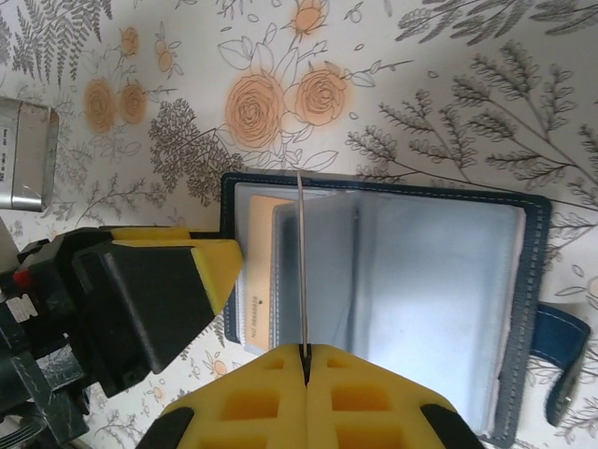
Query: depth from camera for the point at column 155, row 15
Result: 0.227 m.
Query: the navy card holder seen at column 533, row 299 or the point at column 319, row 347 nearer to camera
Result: The point at column 319, row 347.
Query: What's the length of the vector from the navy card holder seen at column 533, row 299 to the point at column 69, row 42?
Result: 0.347 m.
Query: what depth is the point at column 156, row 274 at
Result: 0.157 m.
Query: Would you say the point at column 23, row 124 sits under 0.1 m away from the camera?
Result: No.
